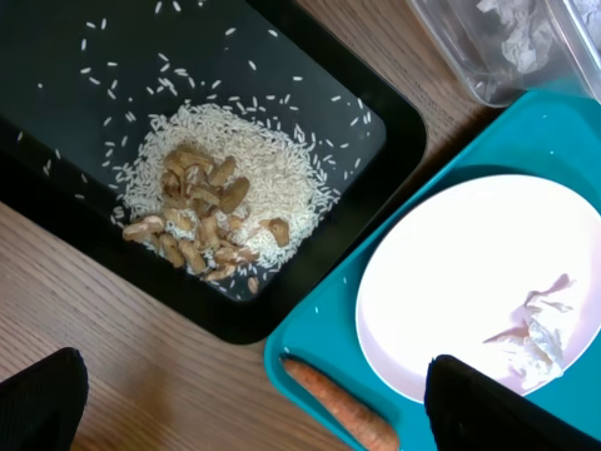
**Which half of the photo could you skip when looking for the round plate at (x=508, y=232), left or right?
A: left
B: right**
A

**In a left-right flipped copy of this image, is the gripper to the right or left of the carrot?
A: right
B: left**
A

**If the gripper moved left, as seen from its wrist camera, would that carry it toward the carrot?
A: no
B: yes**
A

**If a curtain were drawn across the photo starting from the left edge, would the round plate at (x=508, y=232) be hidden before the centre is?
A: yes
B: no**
B

